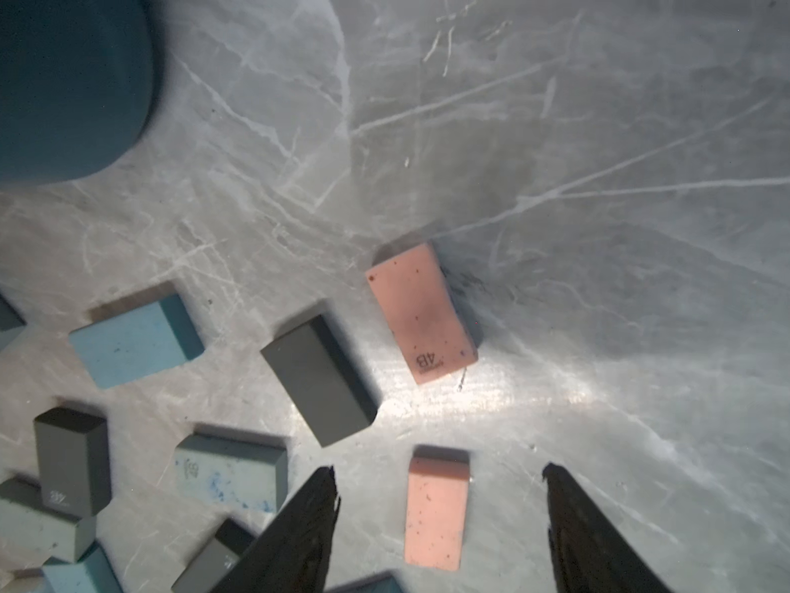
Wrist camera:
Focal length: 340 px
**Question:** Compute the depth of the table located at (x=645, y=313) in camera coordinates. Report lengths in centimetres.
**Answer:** The table located at (x=645, y=313) is at a depth of 12.1 cm.

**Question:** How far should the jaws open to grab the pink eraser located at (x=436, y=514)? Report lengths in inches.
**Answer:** The physical width of the pink eraser located at (x=436, y=514) comes out to 1.0 in.

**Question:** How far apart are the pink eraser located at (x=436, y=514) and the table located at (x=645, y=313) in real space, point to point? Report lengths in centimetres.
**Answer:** The Euclidean distance from the pink eraser located at (x=436, y=514) to the table located at (x=645, y=313) measures 11.0 cm.

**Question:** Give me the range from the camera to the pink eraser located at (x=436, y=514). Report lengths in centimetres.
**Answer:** Relative to the camera, the pink eraser located at (x=436, y=514) sits at a depth of 13.9 cm.

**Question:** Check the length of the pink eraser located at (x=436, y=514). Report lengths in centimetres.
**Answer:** The object referred to as the pink eraser located at (x=436, y=514) is roughly 4.9 cm long.

